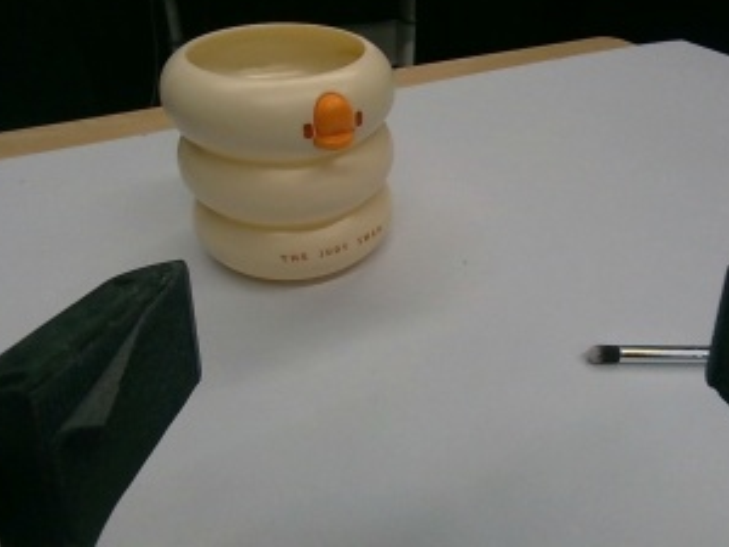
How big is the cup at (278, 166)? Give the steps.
Real span ≈ 12.9 cm
Edge pixels: (278, 23), (278, 280)
Apparent span = 280 − 23 = 257 px
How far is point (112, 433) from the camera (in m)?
0.065
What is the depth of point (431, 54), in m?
1.807
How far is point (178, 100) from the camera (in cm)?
21.2
